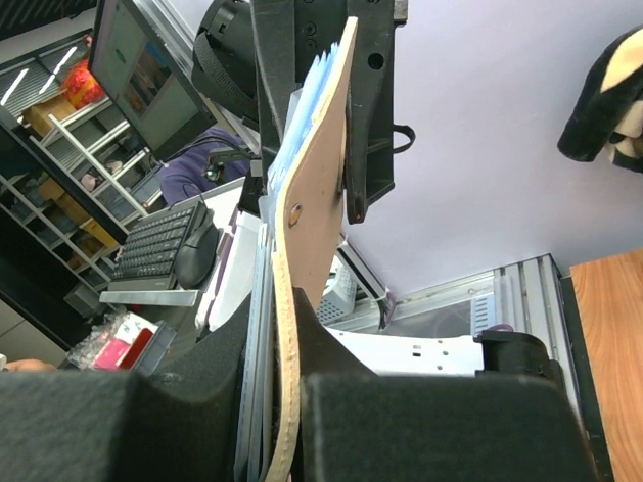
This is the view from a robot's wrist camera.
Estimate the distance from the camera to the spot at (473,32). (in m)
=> 0.552 meters.
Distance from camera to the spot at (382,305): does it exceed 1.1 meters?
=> No.
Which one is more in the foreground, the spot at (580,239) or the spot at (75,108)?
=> The spot at (580,239).
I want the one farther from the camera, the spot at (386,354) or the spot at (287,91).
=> The spot at (386,354).
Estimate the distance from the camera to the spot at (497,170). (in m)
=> 0.656 meters.
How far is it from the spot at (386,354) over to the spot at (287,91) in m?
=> 0.345 meters.
